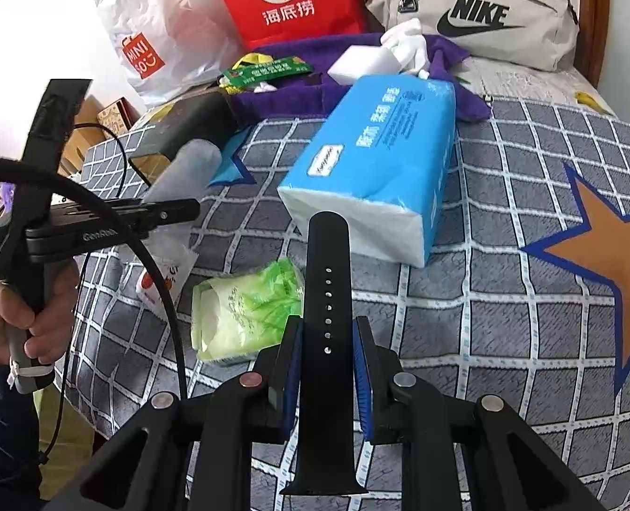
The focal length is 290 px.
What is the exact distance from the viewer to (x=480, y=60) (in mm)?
309

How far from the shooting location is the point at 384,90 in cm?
19.5

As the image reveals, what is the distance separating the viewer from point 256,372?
0.083 meters

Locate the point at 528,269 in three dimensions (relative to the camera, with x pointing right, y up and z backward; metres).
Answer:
(0.135, -0.010, -0.147)

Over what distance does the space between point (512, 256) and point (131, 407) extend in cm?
30.2

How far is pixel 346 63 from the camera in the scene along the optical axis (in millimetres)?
276

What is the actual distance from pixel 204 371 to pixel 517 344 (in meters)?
0.197

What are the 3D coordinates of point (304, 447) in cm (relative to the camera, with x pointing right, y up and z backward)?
(-0.4, -6.8, -8.6)

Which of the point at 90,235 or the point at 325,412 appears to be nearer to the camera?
the point at 325,412

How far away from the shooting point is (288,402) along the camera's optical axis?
7.5cm

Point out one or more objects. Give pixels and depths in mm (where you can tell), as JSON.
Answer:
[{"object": "blue tissue pack", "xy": [378, 176], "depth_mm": 148}, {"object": "black watch strap", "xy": [326, 308], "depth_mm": 120}, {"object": "green wipes pack", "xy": [247, 312], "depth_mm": 166}, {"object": "beige pouch", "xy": [477, 17]}, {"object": "checked bedspread", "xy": [510, 308], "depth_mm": 134}]

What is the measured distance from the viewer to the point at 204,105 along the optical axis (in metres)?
0.274

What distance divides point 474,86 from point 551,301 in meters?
0.284

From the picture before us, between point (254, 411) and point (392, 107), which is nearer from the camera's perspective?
point (254, 411)

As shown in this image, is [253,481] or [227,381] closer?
[227,381]

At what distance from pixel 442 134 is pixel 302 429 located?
18.1 cm

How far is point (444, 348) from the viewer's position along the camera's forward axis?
141 millimetres

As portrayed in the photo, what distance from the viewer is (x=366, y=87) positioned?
208 millimetres
